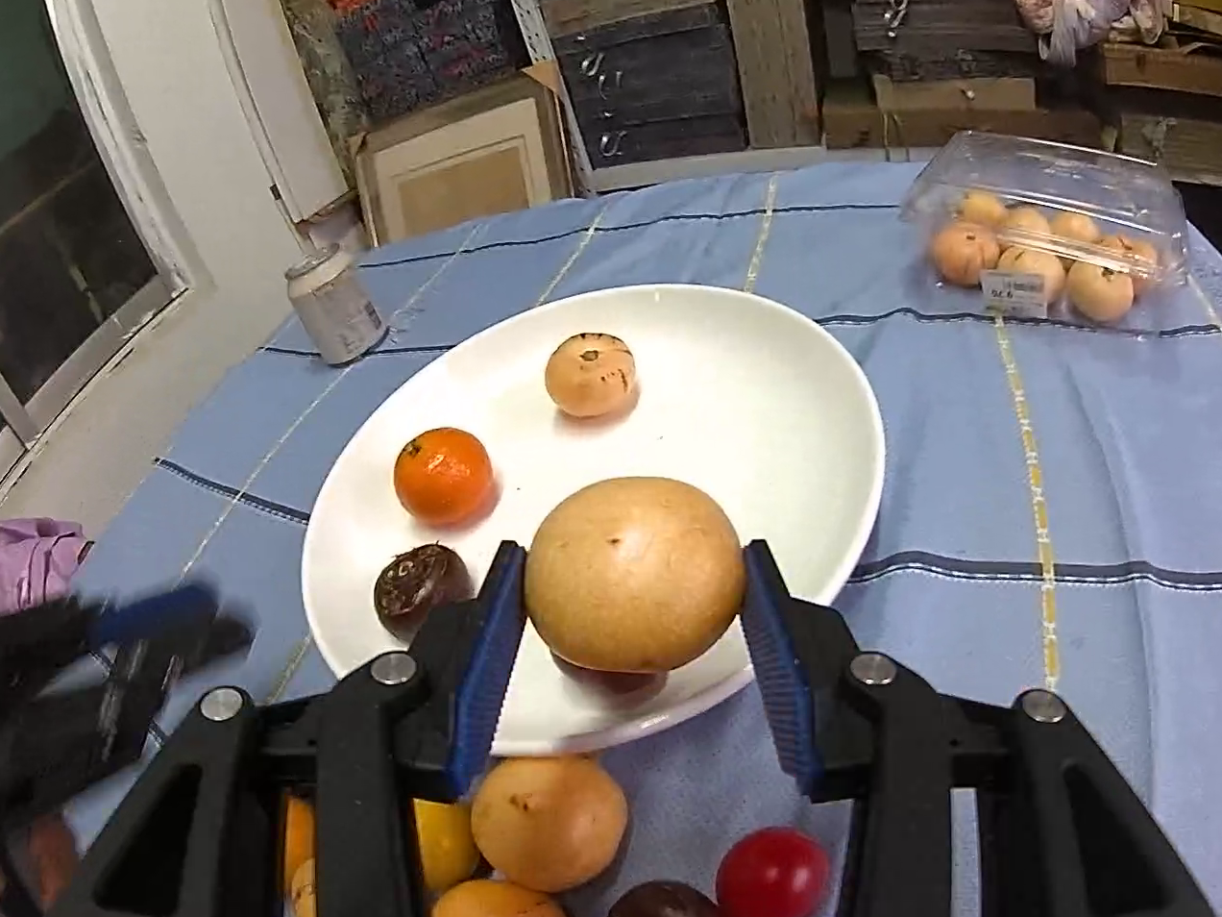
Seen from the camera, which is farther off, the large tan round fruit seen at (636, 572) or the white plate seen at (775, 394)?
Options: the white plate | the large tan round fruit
the white plate
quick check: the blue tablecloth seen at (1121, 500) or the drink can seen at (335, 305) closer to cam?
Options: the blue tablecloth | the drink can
the blue tablecloth
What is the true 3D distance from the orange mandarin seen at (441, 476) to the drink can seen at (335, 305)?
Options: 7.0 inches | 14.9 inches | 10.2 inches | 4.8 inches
10.2 inches
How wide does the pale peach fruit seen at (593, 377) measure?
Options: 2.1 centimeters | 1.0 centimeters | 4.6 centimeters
4.6 centimeters
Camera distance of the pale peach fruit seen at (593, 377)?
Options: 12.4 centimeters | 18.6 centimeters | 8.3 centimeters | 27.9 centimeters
27.9 centimeters
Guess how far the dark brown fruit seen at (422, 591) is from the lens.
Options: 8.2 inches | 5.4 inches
8.2 inches
